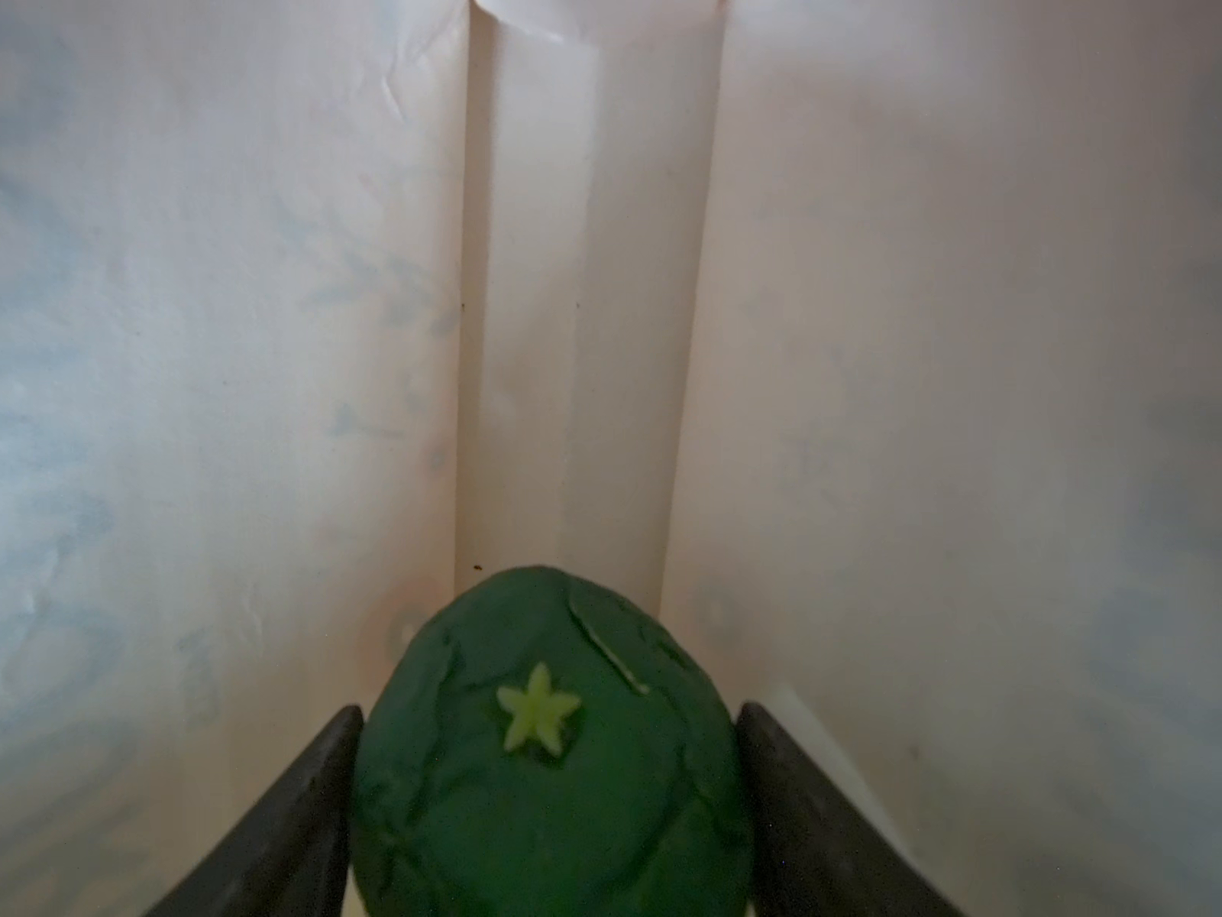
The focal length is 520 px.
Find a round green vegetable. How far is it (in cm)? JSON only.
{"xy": [549, 794], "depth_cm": 6.9}
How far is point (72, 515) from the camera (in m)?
0.073
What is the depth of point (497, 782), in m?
0.070
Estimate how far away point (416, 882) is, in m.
0.065
